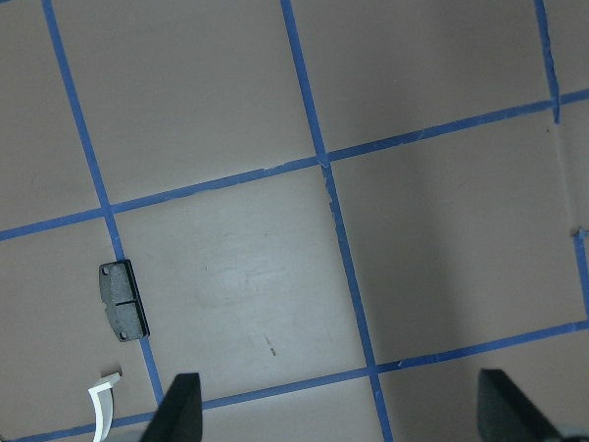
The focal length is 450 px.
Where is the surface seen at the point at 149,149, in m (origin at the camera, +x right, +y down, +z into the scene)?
(-0.153, -0.076, 0.483)

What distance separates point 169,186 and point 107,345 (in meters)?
0.194

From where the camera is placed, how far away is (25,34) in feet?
1.556

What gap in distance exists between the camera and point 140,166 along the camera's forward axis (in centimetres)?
48.6

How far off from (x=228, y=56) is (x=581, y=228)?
40.8 cm

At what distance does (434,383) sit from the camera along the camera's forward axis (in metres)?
0.500

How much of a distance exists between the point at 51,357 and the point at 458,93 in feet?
1.734

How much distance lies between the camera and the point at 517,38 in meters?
0.448

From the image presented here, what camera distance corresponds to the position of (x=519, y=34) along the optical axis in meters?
0.448

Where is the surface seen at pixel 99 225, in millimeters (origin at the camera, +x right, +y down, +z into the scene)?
(-211, 5, 497)

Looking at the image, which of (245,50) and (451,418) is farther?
(451,418)

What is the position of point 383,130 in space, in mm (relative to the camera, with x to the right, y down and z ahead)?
(92, -93, 467)

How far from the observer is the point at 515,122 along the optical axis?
459mm

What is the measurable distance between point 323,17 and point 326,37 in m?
0.020

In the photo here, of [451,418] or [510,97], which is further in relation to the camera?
[451,418]

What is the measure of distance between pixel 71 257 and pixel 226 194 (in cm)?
18.7

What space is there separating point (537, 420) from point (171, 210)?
42.9cm

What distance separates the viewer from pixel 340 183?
0.477 meters

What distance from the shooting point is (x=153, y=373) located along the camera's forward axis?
51.6 cm

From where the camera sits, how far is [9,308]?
1.688 ft
